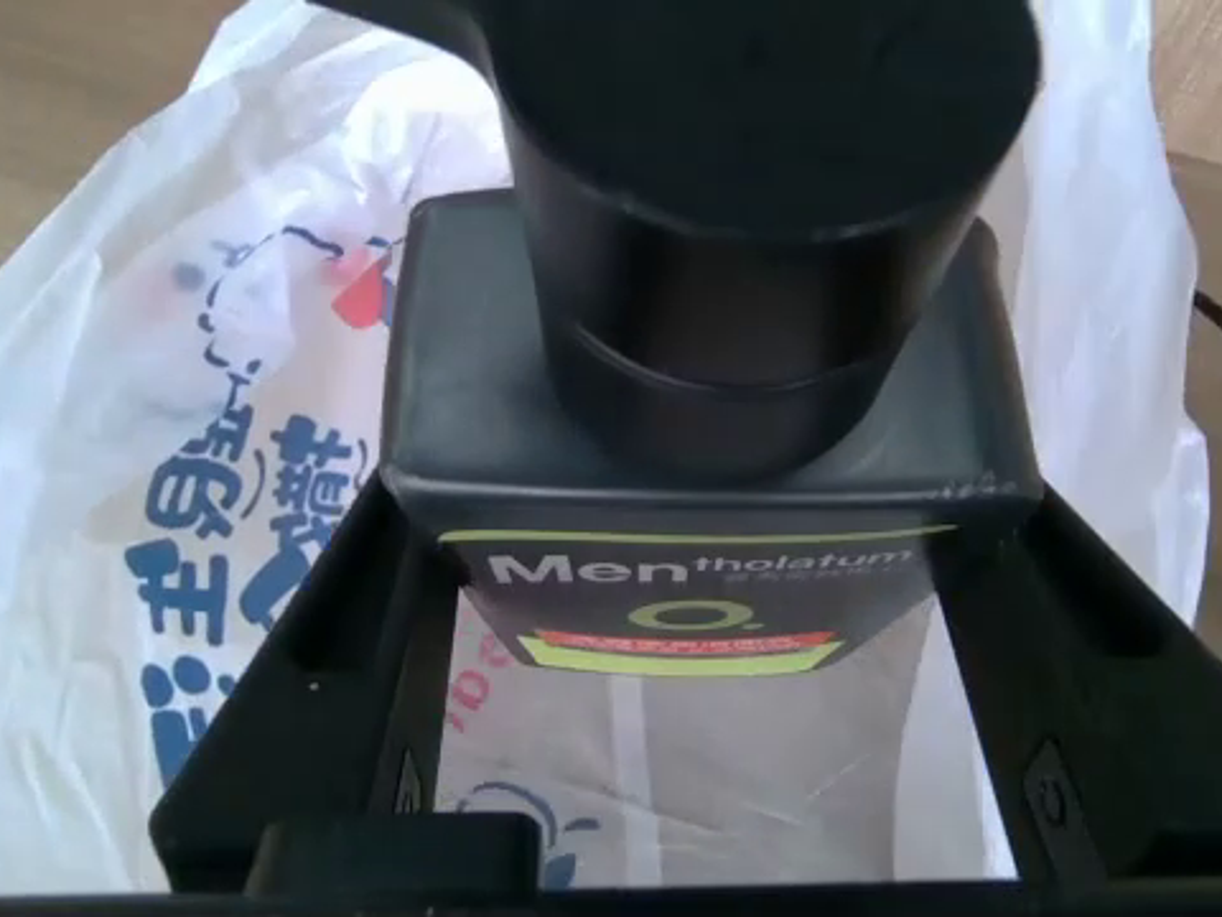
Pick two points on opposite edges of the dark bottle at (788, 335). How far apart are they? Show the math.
Real span ≈ 6.3 cm
Edge pixels: (392, 338), (1008, 334)
Span in the image = √((1008 - 392)² + (338 - 334)²) = 616 px
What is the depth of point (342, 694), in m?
0.077
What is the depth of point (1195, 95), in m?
0.279
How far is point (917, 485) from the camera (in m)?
0.078
